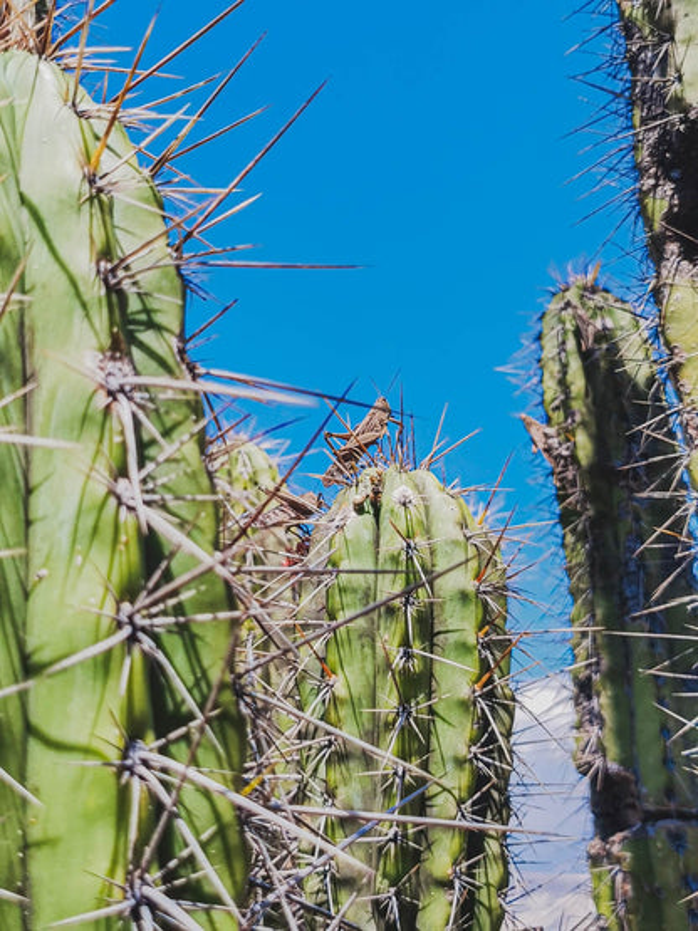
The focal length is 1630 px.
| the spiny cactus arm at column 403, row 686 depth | 1053mm |
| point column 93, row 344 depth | 679mm |
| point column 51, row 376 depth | 672mm |
